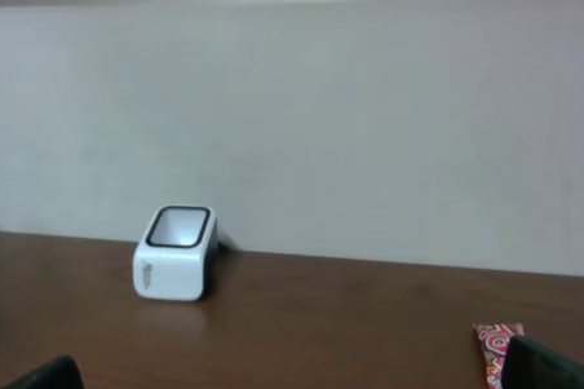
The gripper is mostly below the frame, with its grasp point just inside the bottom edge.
Query: How far are the pincers' tips from the red candy bar @ (x=495, y=335)?
Result: approximately 0.396 m
